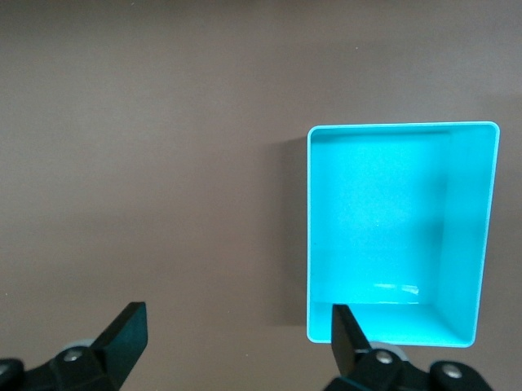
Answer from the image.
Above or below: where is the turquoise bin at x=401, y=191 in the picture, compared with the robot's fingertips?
above
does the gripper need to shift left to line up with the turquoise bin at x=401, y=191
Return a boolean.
false
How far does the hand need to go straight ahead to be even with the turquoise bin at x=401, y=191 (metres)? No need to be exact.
0.35 metres
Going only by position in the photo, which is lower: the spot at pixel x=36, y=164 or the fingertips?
the fingertips
